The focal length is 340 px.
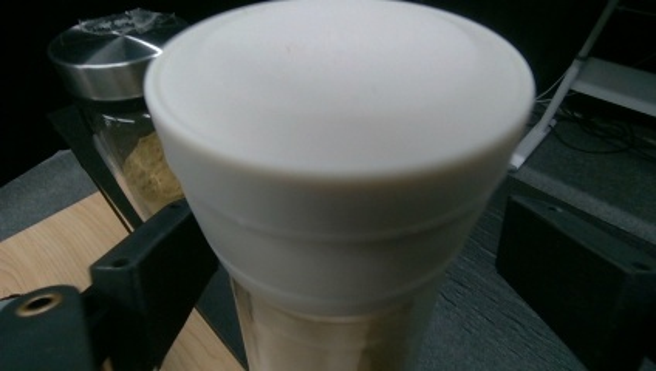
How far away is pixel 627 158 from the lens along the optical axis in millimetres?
2589

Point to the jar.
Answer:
(341, 178)

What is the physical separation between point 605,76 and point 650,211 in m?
0.964

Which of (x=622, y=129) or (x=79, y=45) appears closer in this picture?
(x=79, y=45)

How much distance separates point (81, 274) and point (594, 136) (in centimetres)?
349.6

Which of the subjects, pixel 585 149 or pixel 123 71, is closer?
pixel 123 71

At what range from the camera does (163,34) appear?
0.414 feet

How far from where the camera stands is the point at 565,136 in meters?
2.769

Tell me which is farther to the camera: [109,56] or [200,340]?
[200,340]

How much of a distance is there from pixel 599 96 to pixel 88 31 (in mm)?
3173

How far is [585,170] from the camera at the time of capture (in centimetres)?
248.1

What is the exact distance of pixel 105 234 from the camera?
1.475 ft

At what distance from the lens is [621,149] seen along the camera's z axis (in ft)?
8.731

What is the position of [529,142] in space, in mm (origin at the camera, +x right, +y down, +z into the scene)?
(1634, -341, 2700)

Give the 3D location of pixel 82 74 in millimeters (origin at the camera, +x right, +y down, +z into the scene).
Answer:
(-83, -37, 113)

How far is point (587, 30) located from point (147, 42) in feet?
10.599

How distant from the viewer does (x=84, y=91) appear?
117 mm

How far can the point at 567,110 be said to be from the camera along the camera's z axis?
2.869 meters
